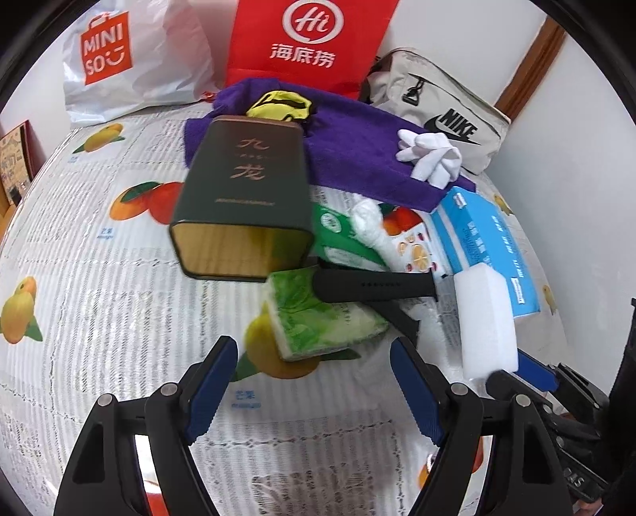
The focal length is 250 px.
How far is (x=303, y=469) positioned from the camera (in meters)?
0.114

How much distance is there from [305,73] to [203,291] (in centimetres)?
35.8

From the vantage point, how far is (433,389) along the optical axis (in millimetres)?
72

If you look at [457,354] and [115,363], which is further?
[457,354]

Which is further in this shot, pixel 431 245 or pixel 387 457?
pixel 431 245

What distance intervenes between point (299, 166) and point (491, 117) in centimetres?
51.4

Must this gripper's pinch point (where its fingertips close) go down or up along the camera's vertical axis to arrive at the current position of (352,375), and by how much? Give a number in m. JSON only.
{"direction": "down", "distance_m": 0.032}

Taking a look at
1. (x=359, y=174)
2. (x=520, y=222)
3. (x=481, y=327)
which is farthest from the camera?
(x=520, y=222)

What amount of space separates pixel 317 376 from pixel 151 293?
125 millimetres

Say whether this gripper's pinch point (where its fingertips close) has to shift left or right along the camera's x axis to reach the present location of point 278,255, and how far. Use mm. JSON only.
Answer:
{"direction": "left", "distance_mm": 20}

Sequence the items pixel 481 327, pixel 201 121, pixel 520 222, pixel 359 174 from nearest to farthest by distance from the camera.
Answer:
1. pixel 481 327
2. pixel 201 121
3. pixel 359 174
4. pixel 520 222

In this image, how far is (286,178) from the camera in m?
0.136

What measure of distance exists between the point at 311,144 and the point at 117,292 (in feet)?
0.666

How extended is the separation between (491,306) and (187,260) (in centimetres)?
20.1

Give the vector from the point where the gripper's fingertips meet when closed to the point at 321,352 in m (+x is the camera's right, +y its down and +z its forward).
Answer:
(0.005, 0.011, 0.011)

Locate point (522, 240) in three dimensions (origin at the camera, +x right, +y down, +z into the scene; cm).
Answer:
(43.8, -7.4, 36.9)

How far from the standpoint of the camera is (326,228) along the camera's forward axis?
0.168 metres

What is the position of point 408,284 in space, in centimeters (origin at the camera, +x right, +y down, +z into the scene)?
(7.4, 0.7, 18.0)

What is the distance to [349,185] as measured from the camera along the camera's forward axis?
0.235 metres

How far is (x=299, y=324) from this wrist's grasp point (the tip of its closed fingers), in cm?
1.4

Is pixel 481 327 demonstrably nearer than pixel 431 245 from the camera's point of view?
Yes

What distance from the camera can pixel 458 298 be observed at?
0.513 ft

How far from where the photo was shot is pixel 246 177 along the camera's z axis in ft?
0.418

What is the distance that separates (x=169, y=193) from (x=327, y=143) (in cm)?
19.6

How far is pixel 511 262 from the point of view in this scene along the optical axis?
18.5 cm

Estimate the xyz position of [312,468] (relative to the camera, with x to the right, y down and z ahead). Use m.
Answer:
(-0.001, 0.118, 0.115)

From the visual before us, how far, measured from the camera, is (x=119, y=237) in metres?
0.149
